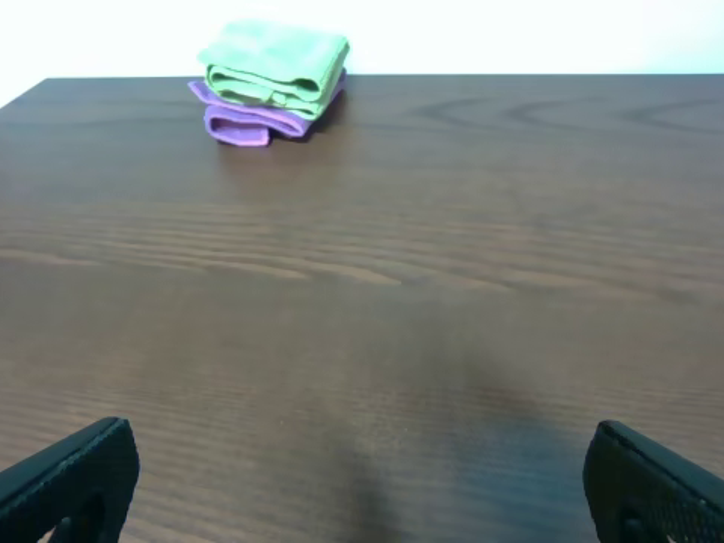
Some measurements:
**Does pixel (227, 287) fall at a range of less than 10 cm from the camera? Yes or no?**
No.

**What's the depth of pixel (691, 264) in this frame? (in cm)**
32.1 cm.

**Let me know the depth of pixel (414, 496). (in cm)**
22.4 cm.

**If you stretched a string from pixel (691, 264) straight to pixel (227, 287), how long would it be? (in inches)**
12.2 in.

